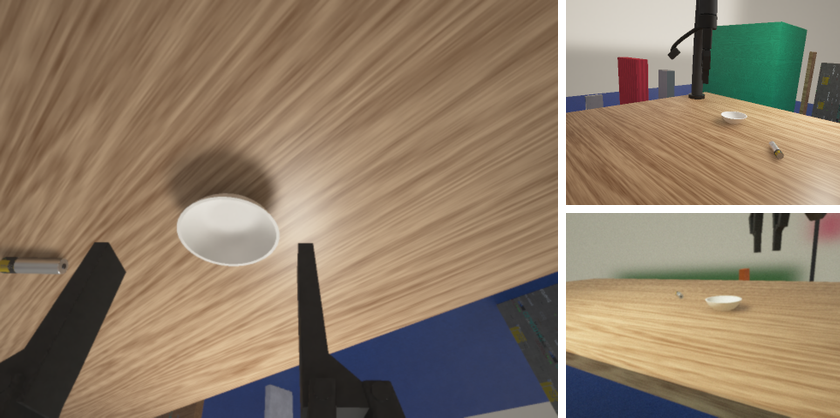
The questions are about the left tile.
> how far is the battery at (33, 266) away from the gripper tips
Report lengths in centimetres. Just the number.
32.5
> What forward advance puts the fingertips level with the bowl at (228, 230)? Report lengths in centimetres. Just the number.
13.8
